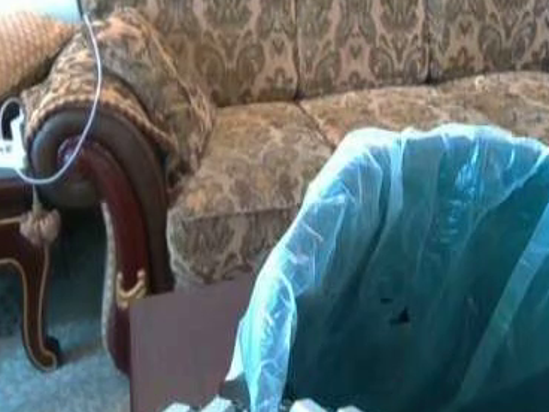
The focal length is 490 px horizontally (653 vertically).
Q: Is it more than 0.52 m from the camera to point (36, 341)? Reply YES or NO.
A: YES
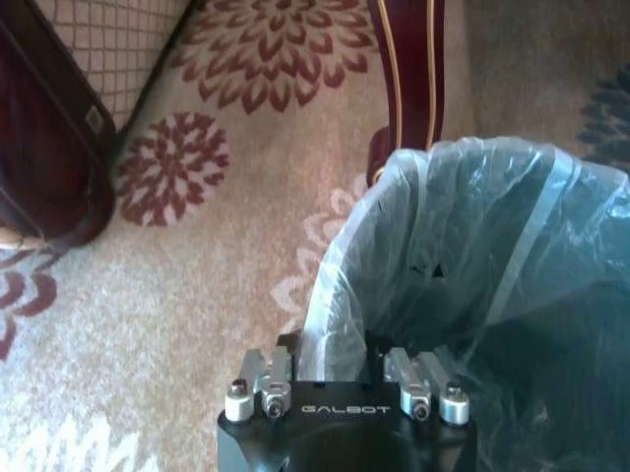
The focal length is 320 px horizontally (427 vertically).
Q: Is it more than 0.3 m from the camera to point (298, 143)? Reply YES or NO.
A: YES
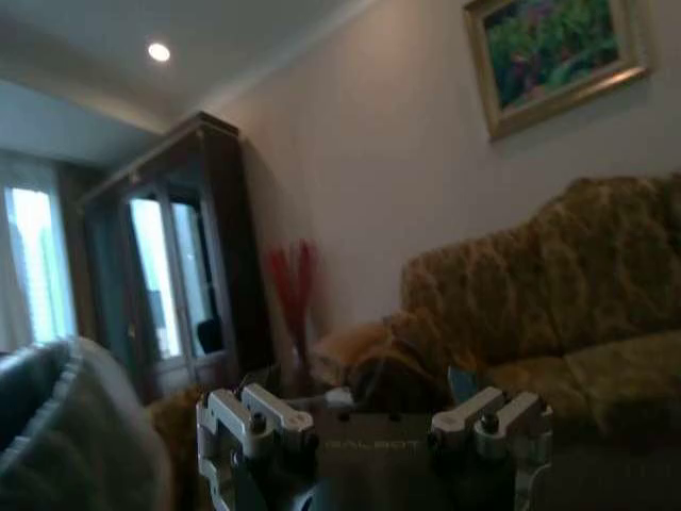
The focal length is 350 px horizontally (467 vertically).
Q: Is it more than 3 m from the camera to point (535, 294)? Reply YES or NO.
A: NO
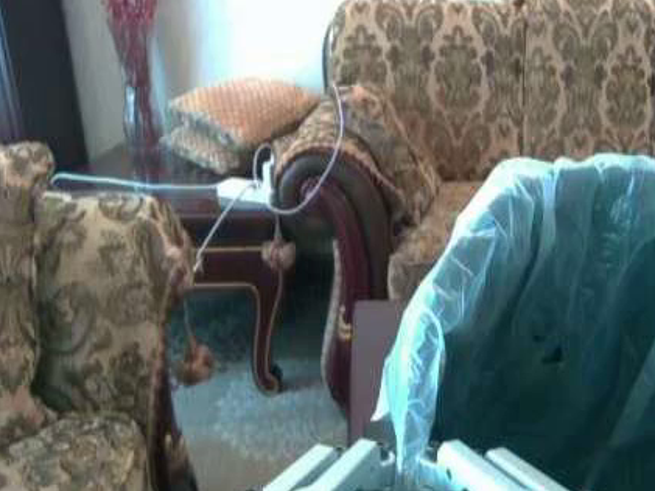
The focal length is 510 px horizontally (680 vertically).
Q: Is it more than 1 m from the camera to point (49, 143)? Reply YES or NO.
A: YES
